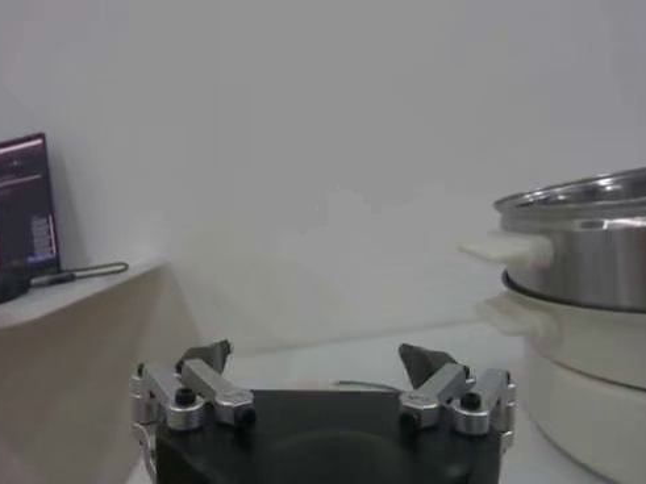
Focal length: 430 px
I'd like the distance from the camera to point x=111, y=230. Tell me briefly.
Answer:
Somewhere near 79.6 cm.
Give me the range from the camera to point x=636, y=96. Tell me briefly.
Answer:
Maybe 67.1 cm.
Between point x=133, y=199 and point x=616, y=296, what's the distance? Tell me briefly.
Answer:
~74.2 cm
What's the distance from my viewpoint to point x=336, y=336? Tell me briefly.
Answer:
Looks like 76.6 cm.
